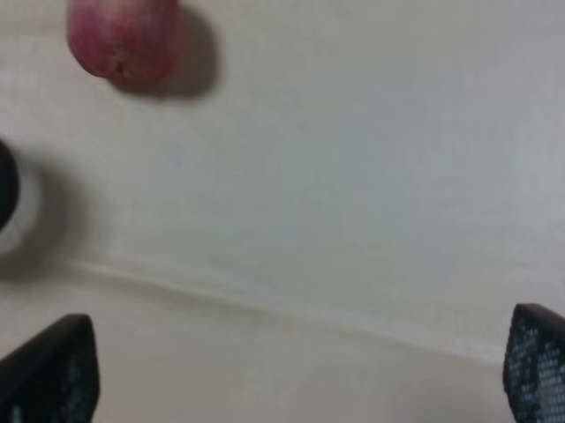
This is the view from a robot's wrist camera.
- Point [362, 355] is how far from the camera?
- Point [362, 355] sits about 35.5 centimetres away.
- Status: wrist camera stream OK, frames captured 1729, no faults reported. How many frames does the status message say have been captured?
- 1729 frames
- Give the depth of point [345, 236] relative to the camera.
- It's about 36.1 centimetres away.
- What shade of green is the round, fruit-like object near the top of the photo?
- It isn't green; the round, fruit-like object is red.
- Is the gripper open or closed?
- The gripper is open, with its two fingers far apart.
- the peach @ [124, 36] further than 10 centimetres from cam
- yes
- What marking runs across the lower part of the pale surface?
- A long, slanting crease-like line
